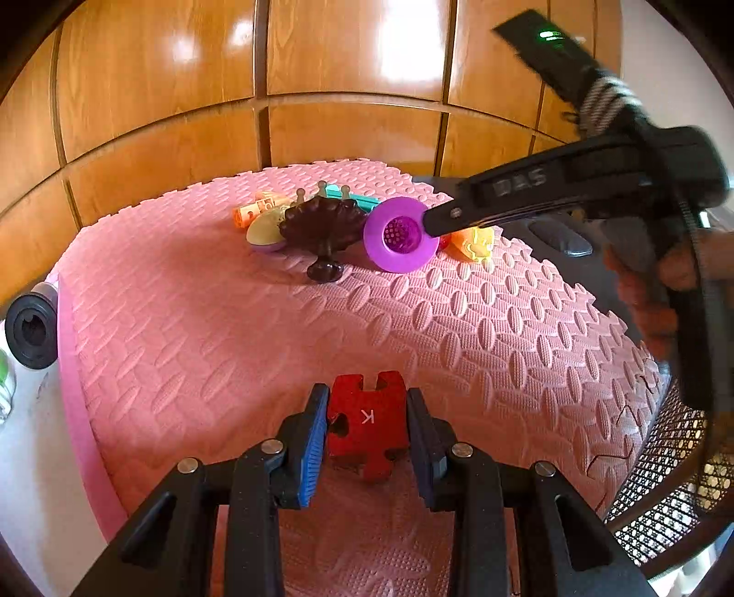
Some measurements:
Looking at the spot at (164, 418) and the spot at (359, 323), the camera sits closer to the spot at (164, 418).
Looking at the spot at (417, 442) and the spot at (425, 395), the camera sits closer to the spot at (417, 442).
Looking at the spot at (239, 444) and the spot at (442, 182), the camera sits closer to the spot at (239, 444).
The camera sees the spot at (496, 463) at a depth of 6.7 cm.
